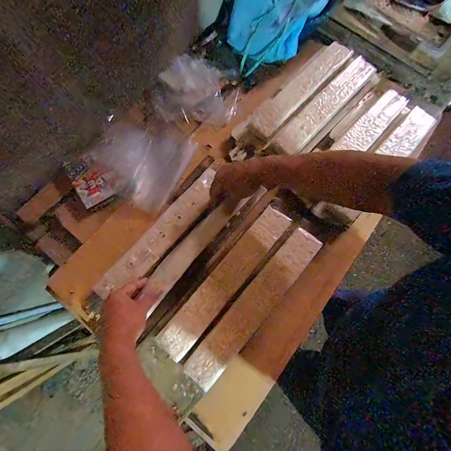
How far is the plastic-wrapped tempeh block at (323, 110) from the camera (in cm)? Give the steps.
Opposite edges: (368, 62), (281, 149)
True size ≈ 32.1 cm
Size in the image = √((368 - 281)² + (149 - 62)²) = 123 px
Focal length ≈ 240 px
Distance from the camera = focal length · true size / size in the image = 240 · 32.1 / 123 = 62.6 cm
